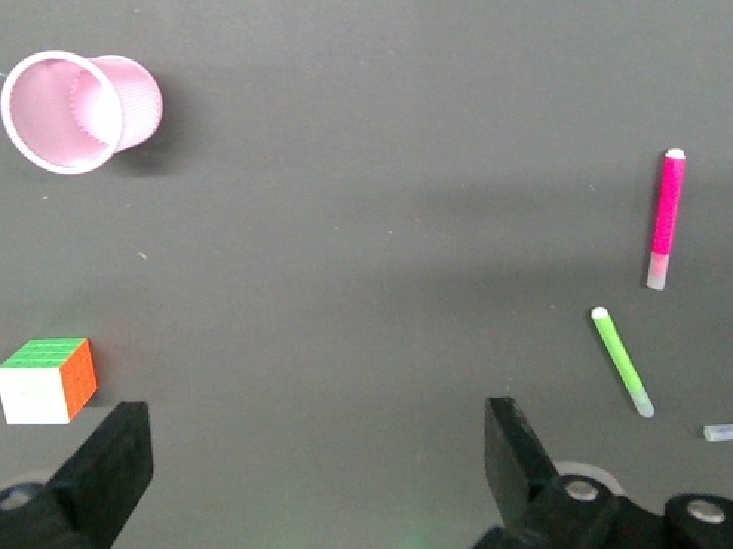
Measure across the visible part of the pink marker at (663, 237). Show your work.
Actual size ≈ 13.4 cm
Endpoints: (657, 288), (676, 148)
Size in the image = √((676 - 657)² + (288 - 148)²) = 141 px
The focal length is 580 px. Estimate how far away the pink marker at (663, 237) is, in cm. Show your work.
Depth = focal length · actual size / size in the image = 580 · 13.4 / 141 = 55.1 cm
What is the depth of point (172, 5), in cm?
49.1
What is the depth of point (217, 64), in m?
0.504
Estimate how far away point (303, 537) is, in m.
0.648
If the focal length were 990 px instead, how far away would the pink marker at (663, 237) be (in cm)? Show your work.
Depth = focal length · actual size / size in the image = 990 · 13.4 / 141 = 94.1 cm
